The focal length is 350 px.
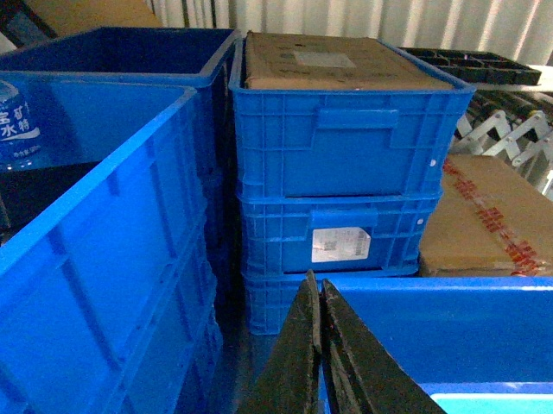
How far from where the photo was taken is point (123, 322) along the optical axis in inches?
11.37

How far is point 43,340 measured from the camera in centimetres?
19.7

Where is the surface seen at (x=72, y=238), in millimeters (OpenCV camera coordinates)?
(-130, 14, 212)

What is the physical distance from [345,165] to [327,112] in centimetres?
8.7

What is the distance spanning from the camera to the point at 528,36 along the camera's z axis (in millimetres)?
1363

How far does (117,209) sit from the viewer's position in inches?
10.44

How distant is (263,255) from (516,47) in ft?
4.734

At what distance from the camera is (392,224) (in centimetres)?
55.5

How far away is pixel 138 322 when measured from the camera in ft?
1.040

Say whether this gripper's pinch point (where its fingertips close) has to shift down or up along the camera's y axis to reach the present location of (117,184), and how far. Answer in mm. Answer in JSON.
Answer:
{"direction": "up", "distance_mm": 46}

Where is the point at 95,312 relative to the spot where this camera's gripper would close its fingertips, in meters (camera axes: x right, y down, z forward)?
(-0.140, 0.045, 0.141)

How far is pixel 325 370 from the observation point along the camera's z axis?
0.075 meters

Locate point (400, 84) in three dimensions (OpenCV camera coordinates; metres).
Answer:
(0.161, -0.183, 0.484)

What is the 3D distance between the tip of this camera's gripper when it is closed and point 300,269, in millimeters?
499

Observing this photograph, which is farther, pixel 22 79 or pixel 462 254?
pixel 462 254

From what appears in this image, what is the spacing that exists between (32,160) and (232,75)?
0.888ft

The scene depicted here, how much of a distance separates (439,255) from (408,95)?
0.311 m

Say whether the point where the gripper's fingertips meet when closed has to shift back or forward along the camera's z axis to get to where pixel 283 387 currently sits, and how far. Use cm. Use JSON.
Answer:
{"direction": "back", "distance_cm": 3.4}

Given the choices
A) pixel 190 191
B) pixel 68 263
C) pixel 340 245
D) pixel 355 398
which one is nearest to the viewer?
pixel 355 398

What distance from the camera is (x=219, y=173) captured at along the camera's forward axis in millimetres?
551

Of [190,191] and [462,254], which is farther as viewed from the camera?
[462,254]

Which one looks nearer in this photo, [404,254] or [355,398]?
[355,398]

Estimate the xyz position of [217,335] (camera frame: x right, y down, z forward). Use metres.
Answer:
(-0.121, 0.215, 0.623)

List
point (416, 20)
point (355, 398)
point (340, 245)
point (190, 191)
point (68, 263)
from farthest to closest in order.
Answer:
point (416, 20) → point (340, 245) → point (190, 191) → point (68, 263) → point (355, 398)

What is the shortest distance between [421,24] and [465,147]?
69.0 cm

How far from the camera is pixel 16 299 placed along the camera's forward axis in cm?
17.4

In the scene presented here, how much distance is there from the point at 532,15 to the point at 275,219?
145.8cm
